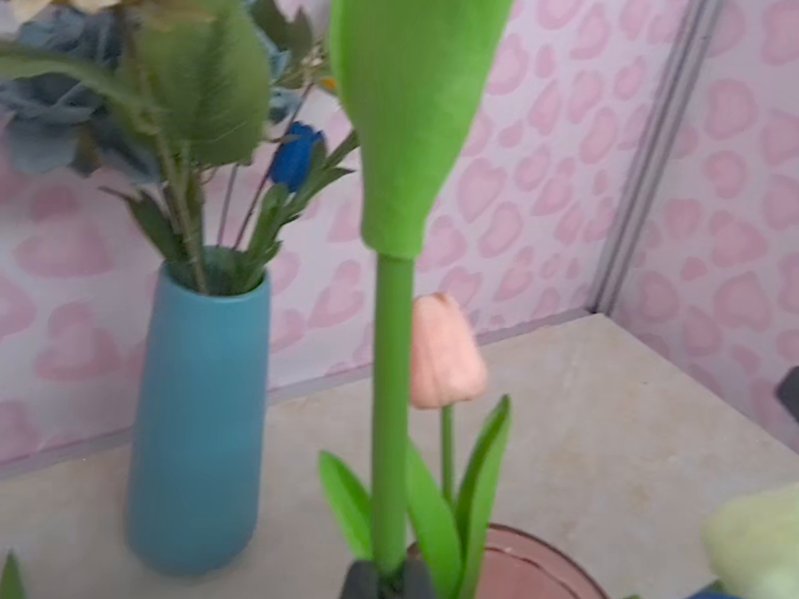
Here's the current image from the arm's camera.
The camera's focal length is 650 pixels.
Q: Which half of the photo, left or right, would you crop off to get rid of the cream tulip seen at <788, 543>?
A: Right
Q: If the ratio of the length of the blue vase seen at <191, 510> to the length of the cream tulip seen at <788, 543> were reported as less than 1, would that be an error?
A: Yes
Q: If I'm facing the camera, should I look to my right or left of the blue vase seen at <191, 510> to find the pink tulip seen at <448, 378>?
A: Left
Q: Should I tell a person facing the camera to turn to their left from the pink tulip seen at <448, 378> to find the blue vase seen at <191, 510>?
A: No
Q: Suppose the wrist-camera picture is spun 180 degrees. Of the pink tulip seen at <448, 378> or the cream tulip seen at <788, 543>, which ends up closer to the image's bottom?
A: The pink tulip
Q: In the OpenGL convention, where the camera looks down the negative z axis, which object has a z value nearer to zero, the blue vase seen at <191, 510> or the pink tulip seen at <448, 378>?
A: The pink tulip
